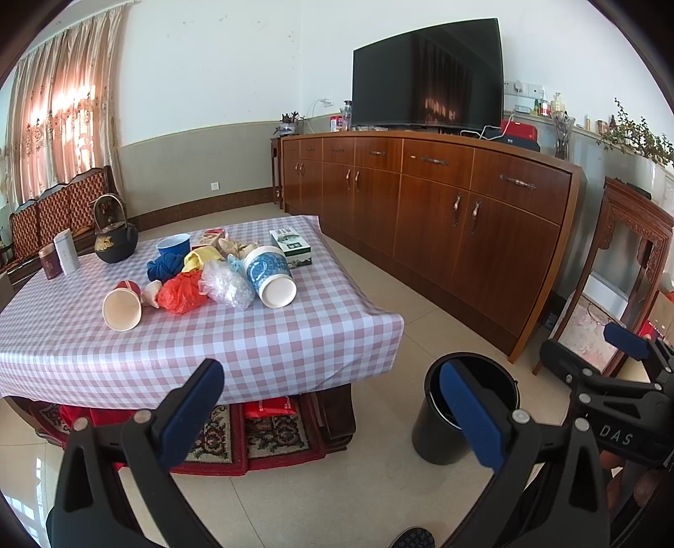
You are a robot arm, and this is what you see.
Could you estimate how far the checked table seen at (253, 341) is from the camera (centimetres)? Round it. 32 cm
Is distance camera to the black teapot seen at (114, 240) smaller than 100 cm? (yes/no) yes
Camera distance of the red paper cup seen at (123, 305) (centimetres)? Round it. 31 cm
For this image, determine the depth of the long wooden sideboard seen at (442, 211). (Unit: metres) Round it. 0.97 m
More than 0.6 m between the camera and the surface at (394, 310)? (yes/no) yes
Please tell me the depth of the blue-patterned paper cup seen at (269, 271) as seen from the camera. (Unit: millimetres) 356 mm
